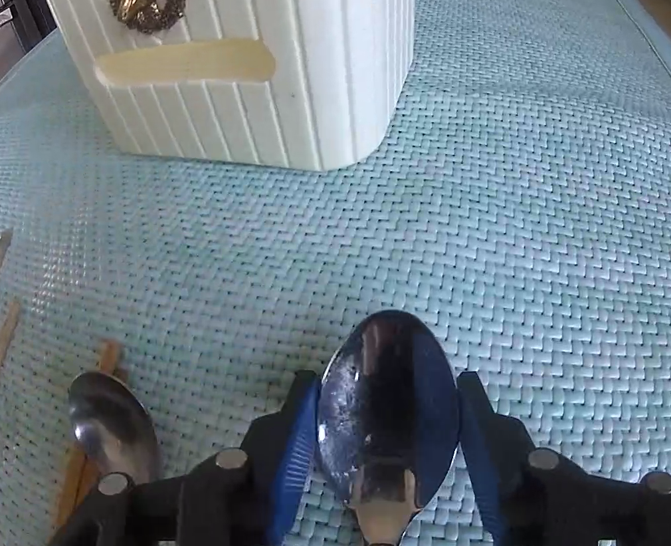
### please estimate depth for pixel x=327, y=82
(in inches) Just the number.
5.2

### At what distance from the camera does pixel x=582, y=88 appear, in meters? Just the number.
0.199

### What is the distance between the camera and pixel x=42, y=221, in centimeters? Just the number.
19.1

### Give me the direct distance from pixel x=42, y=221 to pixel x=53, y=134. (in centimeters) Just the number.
9.8

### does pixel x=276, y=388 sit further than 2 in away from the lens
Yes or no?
Yes

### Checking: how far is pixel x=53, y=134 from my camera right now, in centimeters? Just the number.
24.0

